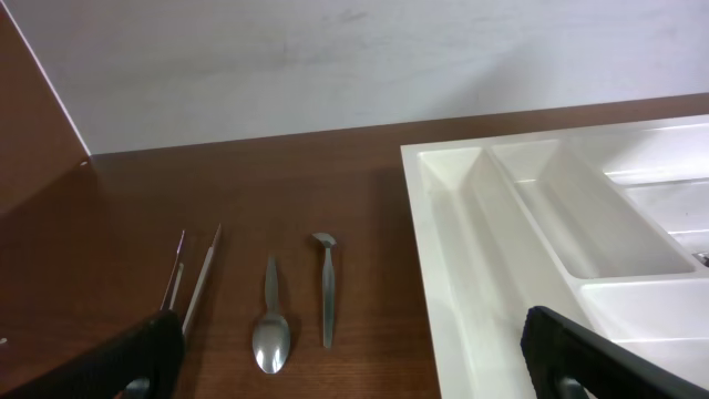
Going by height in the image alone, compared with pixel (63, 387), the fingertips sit higher.
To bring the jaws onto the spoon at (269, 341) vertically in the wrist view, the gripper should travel 13.4 cm down.
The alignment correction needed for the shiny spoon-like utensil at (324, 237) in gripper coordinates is 3.3 cm left and 12.7 cm down.
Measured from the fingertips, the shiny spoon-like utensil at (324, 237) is 28.0 cm away.
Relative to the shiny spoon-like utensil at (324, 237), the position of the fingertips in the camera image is lower.
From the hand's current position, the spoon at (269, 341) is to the left.
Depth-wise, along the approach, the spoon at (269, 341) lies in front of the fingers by 11.7 cm.
